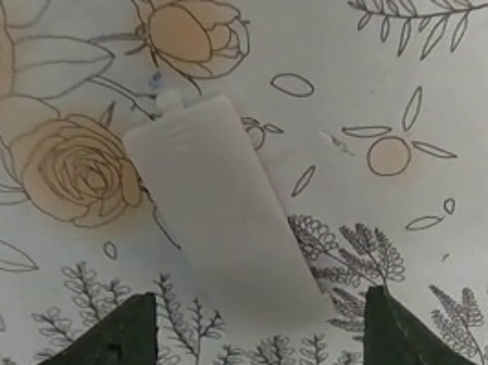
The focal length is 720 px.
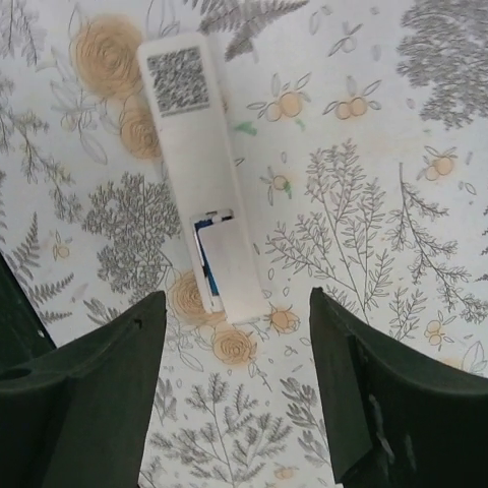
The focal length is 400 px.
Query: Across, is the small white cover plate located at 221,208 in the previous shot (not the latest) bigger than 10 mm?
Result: Yes
